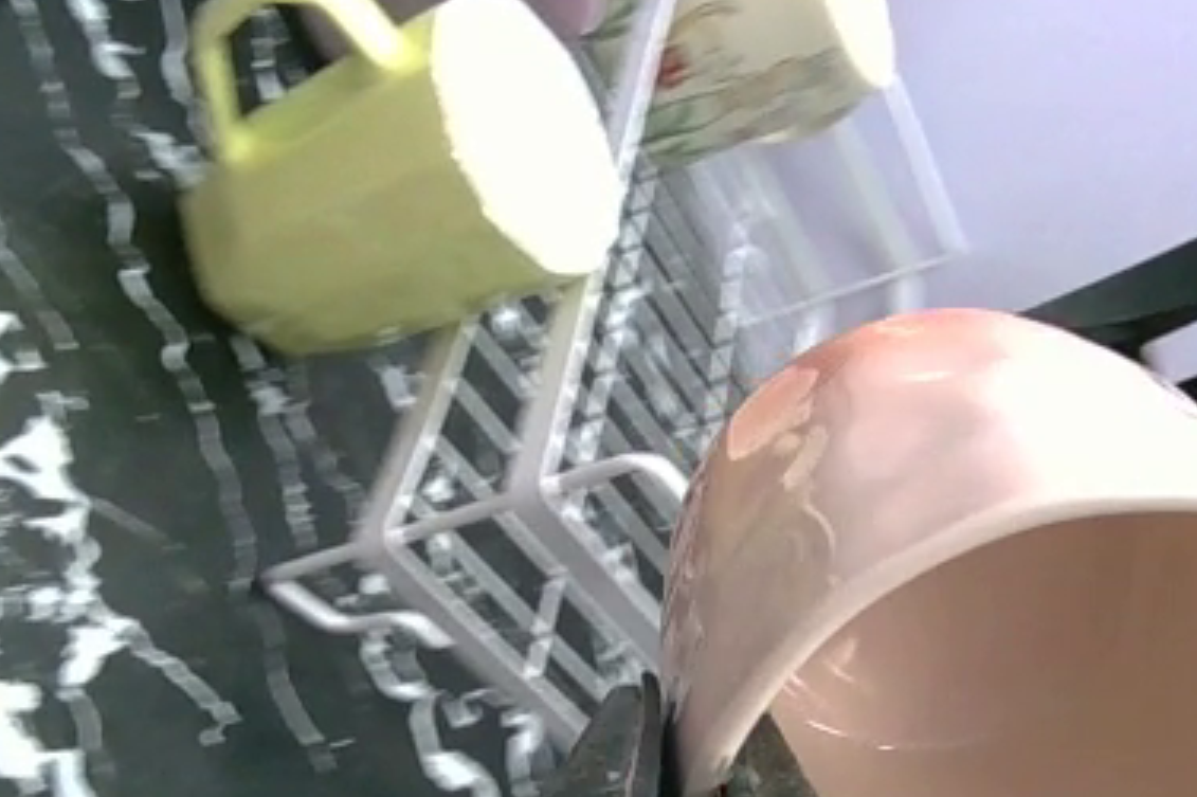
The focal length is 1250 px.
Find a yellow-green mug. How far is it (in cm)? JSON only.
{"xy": [433, 179], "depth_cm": 32.3}
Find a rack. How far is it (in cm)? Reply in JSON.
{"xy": [560, 420], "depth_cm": 33.6}
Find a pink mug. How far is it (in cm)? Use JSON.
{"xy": [1131, 696], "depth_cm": 18.1}
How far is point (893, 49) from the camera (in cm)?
71.4
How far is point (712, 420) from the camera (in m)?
0.680
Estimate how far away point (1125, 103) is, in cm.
67.5
